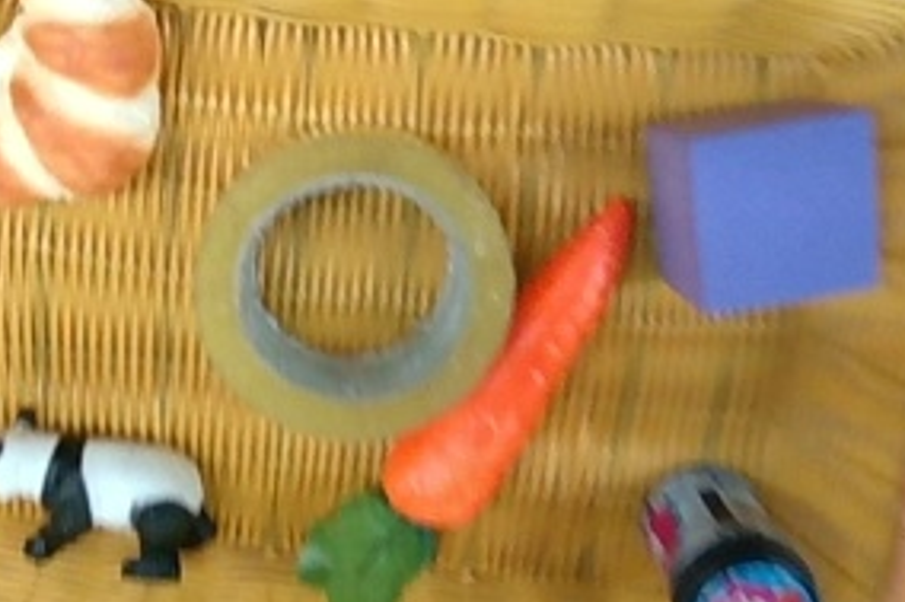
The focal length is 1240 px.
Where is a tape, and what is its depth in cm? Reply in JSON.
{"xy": [374, 393], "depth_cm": 45.1}
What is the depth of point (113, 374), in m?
0.49
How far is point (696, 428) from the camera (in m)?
0.49
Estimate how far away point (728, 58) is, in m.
0.46
